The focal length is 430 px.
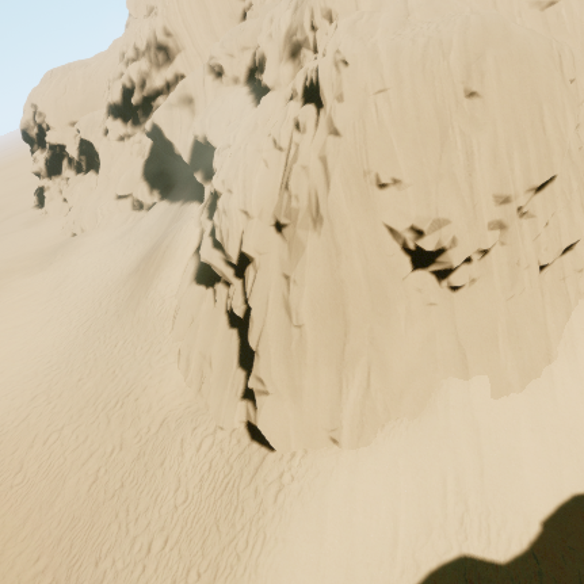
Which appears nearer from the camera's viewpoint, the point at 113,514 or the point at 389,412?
the point at 389,412

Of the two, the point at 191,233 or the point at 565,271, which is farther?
the point at 191,233

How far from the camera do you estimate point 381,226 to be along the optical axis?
1380cm

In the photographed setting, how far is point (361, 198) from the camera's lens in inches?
539

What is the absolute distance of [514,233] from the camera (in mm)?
13228

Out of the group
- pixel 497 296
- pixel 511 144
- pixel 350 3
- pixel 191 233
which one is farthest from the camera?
pixel 191 233

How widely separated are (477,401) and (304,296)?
19.7 feet

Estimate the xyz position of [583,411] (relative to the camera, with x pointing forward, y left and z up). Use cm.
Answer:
(1232, -855, -346)

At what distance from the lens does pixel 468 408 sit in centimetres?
1257

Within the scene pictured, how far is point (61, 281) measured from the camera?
3232 cm

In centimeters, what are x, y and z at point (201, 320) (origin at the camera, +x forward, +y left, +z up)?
(1937, 377, -109)

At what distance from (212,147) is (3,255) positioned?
27.4 metres

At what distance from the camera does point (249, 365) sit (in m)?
15.9

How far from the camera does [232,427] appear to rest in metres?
15.0

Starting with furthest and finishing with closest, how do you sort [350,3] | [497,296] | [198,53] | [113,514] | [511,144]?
[198,53], [350,3], [113,514], [497,296], [511,144]

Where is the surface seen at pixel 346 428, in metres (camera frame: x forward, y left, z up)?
(12.78, -1.61, -3.81)

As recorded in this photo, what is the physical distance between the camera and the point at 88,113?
5244cm

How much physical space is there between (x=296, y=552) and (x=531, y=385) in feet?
26.2

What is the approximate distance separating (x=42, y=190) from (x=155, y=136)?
39.1 metres

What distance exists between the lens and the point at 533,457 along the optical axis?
11.8 m

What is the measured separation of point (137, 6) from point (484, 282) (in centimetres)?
4886

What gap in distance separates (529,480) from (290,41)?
67.7ft

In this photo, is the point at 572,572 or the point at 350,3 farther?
the point at 350,3
